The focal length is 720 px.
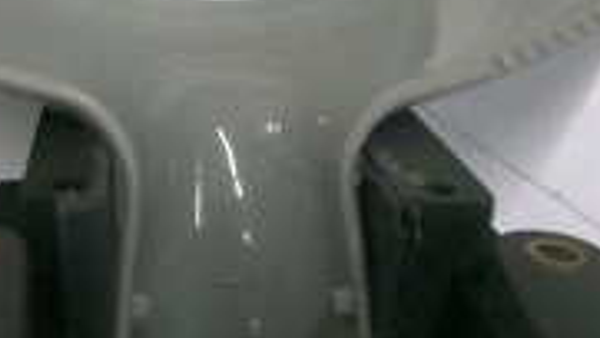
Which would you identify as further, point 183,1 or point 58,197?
point 183,1

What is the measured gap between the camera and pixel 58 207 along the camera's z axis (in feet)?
0.232

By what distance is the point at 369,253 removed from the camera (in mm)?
87

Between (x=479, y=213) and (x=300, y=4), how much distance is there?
0.048 m

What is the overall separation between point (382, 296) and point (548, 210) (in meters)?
0.053

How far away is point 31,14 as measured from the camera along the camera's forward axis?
0.101 meters

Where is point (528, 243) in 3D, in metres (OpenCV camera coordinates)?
(0.023, 0.008, 0.080)

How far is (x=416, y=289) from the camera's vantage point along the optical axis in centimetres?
8.0

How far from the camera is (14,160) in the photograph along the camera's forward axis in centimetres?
10.7

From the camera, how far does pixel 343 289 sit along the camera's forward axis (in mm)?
90

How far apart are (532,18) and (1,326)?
8.0 centimetres

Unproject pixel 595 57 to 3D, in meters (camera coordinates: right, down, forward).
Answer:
(0.048, -0.018, 0.132)

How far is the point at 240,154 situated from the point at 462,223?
33 millimetres

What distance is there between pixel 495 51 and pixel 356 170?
26mm

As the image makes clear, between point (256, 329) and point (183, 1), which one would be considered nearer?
point (256, 329)

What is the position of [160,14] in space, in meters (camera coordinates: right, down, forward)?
(-0.021, -0.023, 0.107)

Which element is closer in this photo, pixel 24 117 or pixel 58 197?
pixel 58 197

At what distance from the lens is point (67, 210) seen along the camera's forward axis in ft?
0.231

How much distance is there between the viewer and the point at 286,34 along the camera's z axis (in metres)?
0.109

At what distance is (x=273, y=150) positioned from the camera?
99mm
